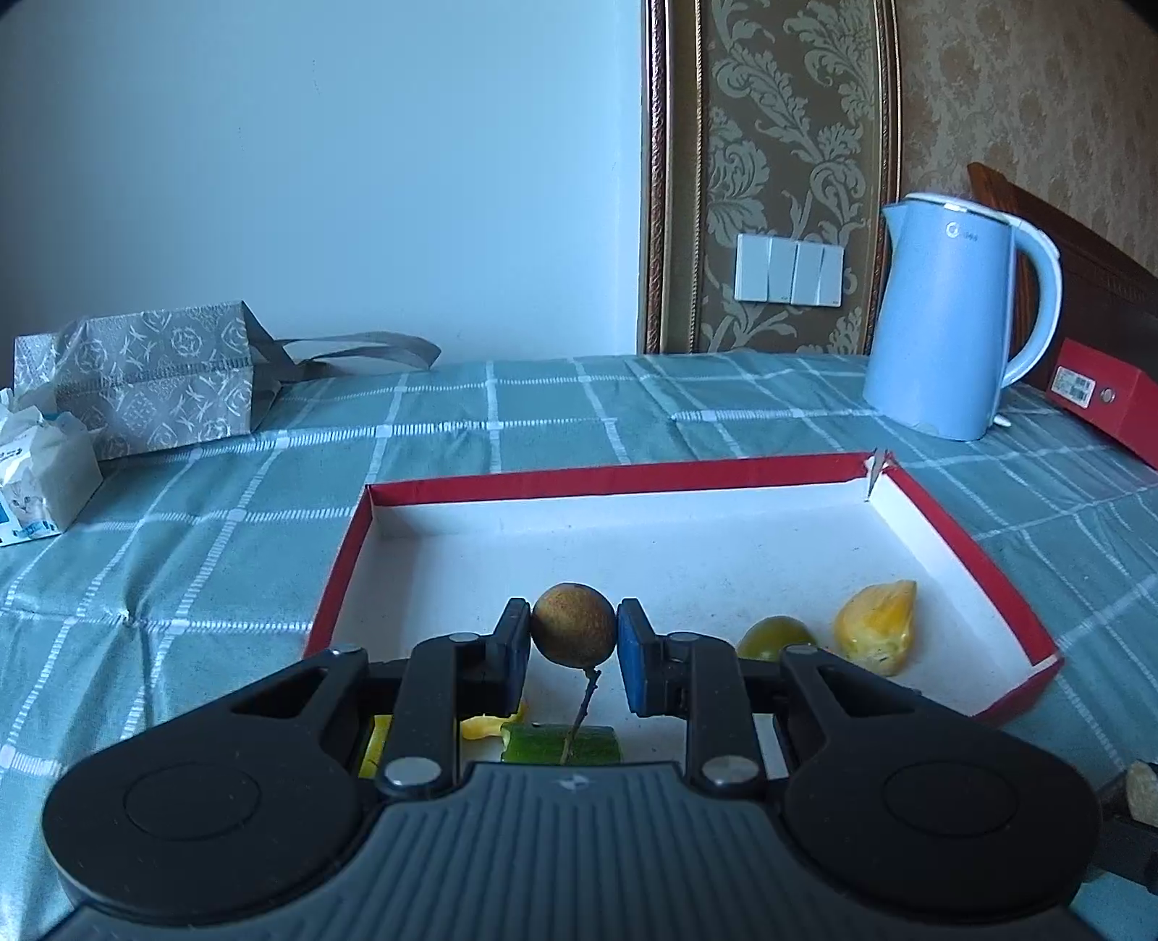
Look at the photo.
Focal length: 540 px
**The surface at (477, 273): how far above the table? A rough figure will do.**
3 inches

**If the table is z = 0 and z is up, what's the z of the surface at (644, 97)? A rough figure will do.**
12 inches

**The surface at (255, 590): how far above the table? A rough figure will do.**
0 inches

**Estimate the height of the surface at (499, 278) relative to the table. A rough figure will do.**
3 inches

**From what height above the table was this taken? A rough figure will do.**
7 inches

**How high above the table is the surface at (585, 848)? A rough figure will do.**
5 inches

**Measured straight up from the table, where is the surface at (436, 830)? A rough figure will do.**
5 inches

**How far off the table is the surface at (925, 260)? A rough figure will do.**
6 inches

